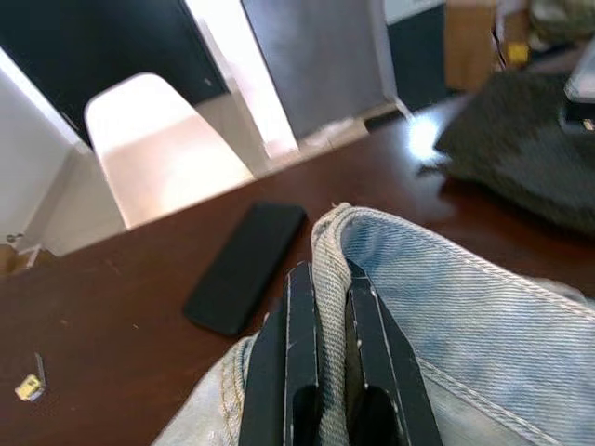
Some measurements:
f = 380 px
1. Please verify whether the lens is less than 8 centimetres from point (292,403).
Yes.
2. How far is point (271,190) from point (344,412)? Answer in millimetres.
About 406 millimetres, straight-line.
